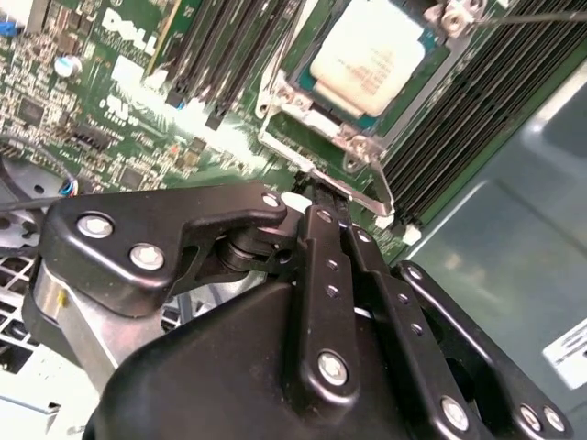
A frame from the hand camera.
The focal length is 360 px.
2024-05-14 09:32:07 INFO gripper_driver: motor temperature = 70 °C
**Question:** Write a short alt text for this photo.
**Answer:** Black robot gripper over a Dell motherboard

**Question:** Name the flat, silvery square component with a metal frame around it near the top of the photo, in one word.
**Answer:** CPU

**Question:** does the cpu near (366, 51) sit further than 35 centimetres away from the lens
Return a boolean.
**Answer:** false

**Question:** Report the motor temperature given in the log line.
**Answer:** The logged motor temperature is 70 °C.

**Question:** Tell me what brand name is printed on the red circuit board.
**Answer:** The board is green; it says Dell.

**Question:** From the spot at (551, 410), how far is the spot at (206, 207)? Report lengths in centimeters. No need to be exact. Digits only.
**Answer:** 10

